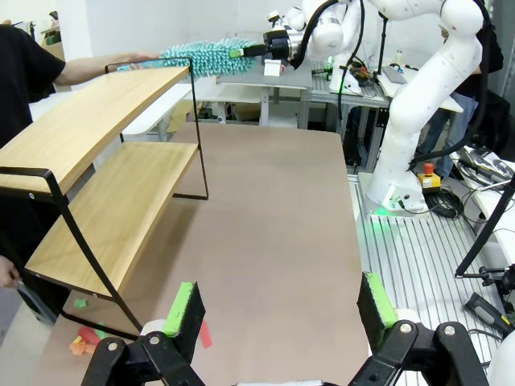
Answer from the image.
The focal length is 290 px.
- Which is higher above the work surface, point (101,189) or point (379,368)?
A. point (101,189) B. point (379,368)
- B
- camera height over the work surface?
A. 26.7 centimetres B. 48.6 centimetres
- B
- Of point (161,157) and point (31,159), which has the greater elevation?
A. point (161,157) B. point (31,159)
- B
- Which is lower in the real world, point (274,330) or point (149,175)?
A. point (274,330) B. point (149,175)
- A
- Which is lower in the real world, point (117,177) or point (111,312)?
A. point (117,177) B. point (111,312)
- B
